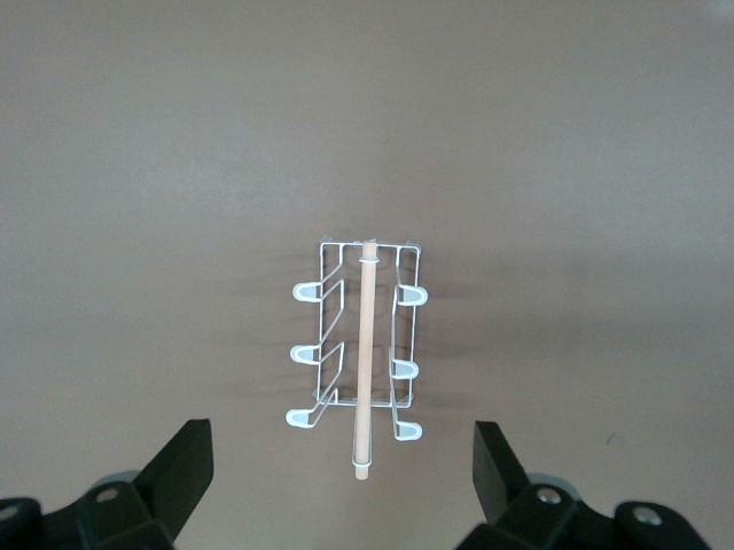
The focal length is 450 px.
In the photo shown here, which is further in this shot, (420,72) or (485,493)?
(420,72)

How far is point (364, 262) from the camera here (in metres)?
0.431

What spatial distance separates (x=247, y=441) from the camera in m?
0.649

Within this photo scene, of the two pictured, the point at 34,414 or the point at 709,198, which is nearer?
the point at 709,198

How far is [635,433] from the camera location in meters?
0.637

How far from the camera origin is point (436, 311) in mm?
615

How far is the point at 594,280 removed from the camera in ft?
1.983

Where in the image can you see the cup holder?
[358, 345]

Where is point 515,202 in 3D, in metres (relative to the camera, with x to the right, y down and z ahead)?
(0.193, -0.103, 0.590)

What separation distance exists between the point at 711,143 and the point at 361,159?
1.497 ft

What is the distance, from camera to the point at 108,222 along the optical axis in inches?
23.65

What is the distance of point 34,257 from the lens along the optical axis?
1.994 ft

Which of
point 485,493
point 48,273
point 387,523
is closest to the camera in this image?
point 485,493

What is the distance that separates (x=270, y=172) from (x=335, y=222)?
0.357ft

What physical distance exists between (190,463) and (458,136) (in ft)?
1.751

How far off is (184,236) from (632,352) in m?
0.642

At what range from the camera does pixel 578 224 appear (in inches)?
23.34

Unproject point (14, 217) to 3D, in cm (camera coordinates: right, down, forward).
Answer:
(-48.5, -8.6, 59.9)
